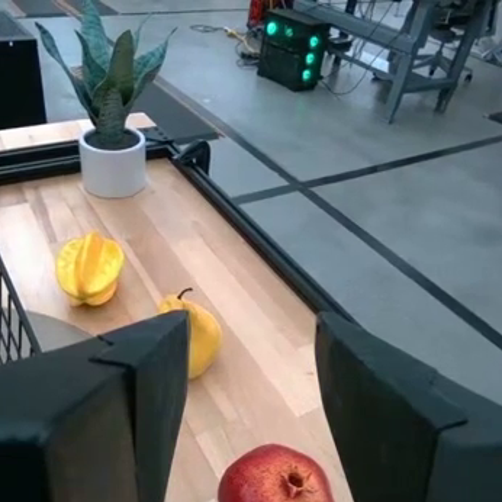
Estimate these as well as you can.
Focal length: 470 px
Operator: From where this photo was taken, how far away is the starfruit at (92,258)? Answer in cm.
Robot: 50.0
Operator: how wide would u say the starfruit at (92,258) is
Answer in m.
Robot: 0.072
